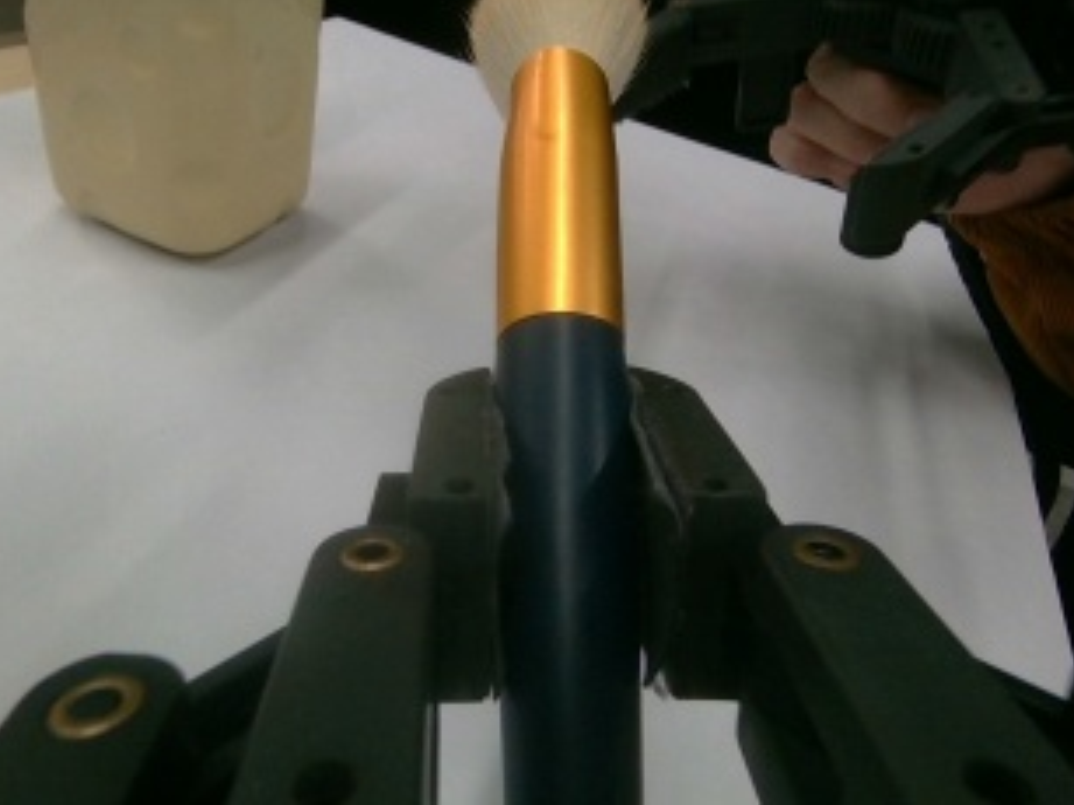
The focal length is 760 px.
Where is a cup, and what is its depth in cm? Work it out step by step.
Position in the image: (176, 99)
Endpoints: (40, 110), (313, 110)
Apparent span = 313 - 40 = 273 px
Real span ≈ 9.6 cm
Distance from the camera = focal length × real span / apparent span = 760 × 9.6 / 273 = 26.7 cm
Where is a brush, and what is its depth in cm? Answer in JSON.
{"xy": [557, 190], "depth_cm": 9.1}
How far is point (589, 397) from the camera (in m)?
0.08
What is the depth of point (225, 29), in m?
0.24
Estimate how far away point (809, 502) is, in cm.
25.9
